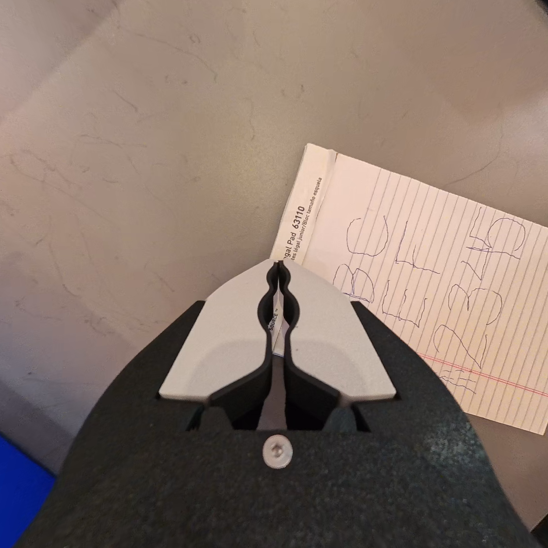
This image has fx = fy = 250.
Check: pixel [389, 250] nearer than 89 mm to camera? Answer yes or no.
No.
What's the camera's distance to pixel [67, 77]?
~148 mm.
How far away does pixel [533, 139] sit from the point where this was shot?
~155 mm.
What's the camera depth reading for pixel [335, 383]?
~64 mm.
Is pixel [326, 270] or pixel [126, 512] the nearer one?
Pixel [126, 512].
For this image, determine the depth of pixel [88, 428].
~57 mm.
